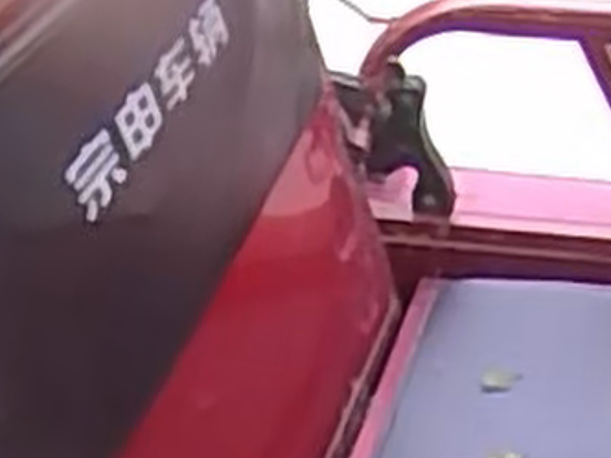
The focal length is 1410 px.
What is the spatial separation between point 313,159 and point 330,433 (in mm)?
210

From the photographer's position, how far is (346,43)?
3.904 ft

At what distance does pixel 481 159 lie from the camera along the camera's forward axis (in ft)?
4.147

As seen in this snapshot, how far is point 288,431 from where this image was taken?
1.091 metres

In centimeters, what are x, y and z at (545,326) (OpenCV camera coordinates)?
(18.8, 7.6, 109.7)

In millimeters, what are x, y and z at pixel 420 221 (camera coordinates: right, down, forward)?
(97, -7, 1198)

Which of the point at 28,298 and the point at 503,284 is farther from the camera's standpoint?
the point at 503,284

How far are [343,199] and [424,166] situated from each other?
0.236 feet

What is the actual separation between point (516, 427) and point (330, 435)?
15.6cm

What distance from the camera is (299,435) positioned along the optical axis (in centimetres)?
108.6

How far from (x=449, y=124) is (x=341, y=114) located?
0.463ft

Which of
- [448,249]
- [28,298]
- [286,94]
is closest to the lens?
[28,298]

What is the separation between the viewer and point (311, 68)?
114.3 centimetres

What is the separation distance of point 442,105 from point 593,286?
0.213 metres

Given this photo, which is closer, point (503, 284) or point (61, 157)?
point (61, 157)

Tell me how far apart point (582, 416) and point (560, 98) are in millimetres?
315

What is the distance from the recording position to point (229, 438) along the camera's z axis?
1.086 meters

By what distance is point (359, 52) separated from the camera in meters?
1.191

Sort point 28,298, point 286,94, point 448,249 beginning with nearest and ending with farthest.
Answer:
point 28,298, point 286,94, point 448,249

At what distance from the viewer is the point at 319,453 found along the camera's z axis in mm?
1068

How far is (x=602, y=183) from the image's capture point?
122.5cm

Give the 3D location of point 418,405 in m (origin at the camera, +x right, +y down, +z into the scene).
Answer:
(0.084, 0.133, 1.058)
